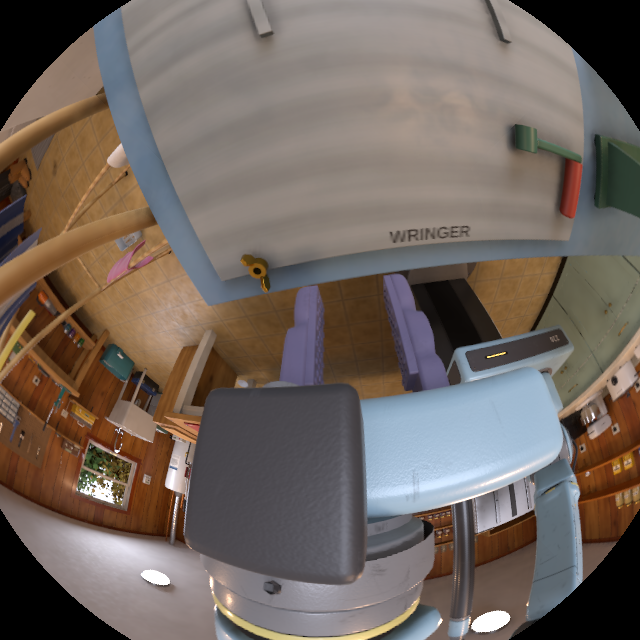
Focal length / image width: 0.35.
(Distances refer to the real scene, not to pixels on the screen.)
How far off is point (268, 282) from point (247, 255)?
1.41 inches

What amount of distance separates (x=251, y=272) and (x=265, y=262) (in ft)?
0.056

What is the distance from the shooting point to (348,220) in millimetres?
181

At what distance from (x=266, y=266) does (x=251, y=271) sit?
16mm

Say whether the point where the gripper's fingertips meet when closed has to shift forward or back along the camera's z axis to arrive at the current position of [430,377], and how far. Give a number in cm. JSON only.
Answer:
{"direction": "back", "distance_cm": 5.2}

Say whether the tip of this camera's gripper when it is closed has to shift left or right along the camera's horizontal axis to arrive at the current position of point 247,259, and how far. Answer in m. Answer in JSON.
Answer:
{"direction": "left", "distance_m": 0.068}

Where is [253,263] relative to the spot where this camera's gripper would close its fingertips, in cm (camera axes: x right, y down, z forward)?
(-6.5, -4.1, 8.4)

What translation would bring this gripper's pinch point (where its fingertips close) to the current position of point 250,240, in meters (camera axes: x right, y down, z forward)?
(-0.067, -0.063, 0.079)

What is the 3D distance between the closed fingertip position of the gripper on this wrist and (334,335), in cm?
152.5

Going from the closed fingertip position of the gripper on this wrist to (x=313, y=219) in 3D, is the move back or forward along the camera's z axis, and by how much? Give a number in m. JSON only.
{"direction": "forward", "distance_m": 0.063}

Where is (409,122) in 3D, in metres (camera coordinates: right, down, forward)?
(0.068, -0.151, 0.114)

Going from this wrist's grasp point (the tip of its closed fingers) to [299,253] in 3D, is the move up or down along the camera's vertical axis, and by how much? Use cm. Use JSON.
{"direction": "up", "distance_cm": 5.1}

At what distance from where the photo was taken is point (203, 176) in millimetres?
149

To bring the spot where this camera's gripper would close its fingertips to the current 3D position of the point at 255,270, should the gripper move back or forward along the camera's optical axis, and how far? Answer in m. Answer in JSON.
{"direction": "forward", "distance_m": 0.096}

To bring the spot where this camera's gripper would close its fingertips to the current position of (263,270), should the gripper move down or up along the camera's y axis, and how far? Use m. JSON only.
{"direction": "up", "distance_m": 0.035}

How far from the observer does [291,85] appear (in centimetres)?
9.8

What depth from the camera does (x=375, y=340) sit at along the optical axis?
165.8cm

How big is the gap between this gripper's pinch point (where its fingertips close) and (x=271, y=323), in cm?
149.4

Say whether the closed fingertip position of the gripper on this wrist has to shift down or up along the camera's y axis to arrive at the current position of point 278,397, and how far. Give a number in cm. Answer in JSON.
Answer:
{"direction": "down", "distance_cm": 2.6}

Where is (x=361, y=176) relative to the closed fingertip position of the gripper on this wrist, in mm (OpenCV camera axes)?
(32, -102, 34)
